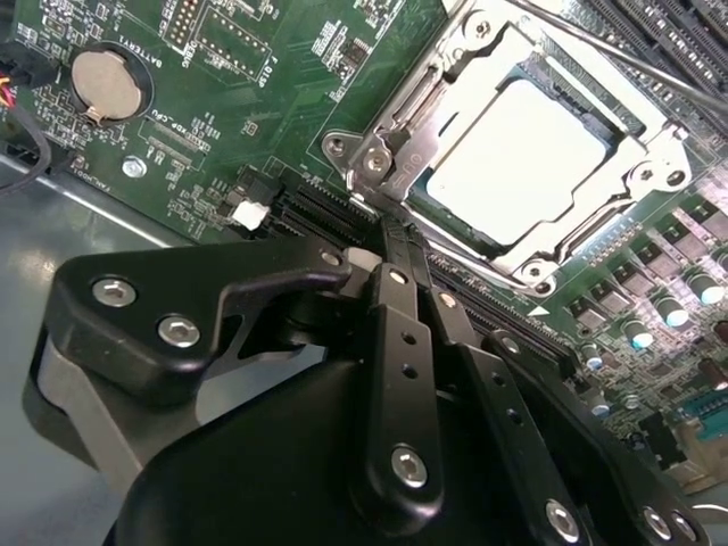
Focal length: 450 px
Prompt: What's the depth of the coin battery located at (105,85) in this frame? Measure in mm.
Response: It's roughly 131mm from the lens.

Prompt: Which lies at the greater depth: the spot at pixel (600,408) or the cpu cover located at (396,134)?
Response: I think the spot at pixel (600,408).

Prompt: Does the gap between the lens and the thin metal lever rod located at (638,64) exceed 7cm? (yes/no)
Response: Yes

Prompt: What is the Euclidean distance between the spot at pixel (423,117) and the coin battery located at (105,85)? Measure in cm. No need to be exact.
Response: It's about 9cm.

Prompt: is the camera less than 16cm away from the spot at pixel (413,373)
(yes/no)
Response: Yes

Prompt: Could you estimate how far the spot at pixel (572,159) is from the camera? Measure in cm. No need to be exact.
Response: It's 14cm away.

